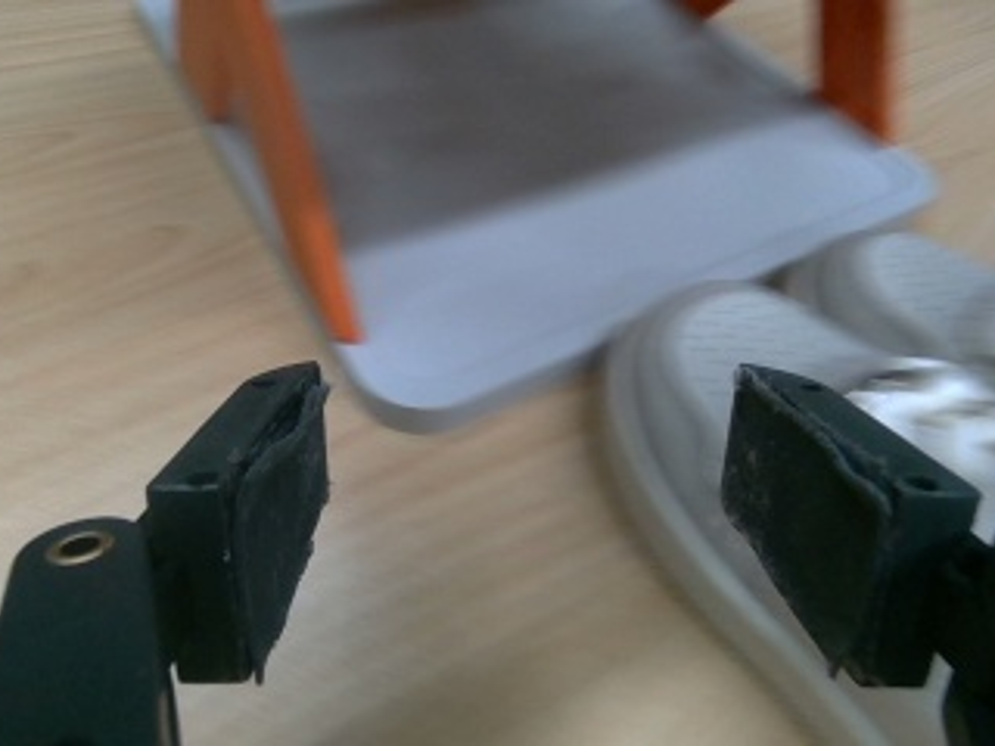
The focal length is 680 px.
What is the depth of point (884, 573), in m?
0.067
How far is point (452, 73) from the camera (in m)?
0.275
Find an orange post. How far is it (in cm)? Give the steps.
Location: (853, 79)
Endpoints: (822, 69), (893, 69)
Size in the image = 893 − 822 = 71 px
Physical size ≈ 2.7 cm
Depth = focal length × physical size / size in the image = 680 × 2.7 / 71 = 25.9 cm
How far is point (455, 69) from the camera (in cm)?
27.6
